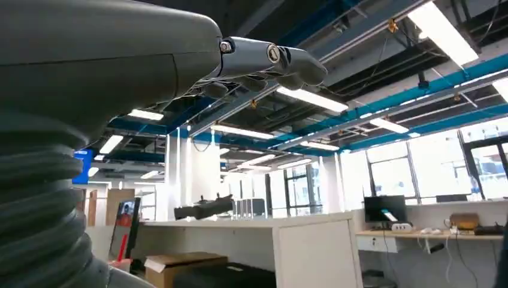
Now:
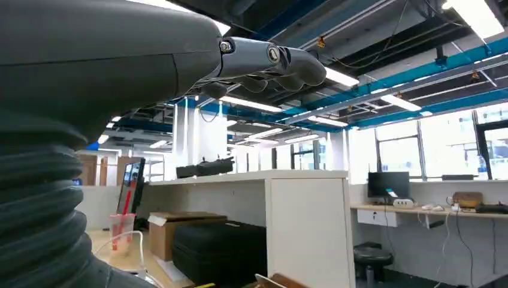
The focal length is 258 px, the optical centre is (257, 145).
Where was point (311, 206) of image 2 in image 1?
[319, 253]
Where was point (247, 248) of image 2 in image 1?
out of view
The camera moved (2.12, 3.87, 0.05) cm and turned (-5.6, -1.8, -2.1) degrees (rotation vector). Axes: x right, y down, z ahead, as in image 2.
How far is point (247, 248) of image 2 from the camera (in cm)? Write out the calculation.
In image 1: out of view, so can't triangulate
Estimated depth: about 58.4 cm
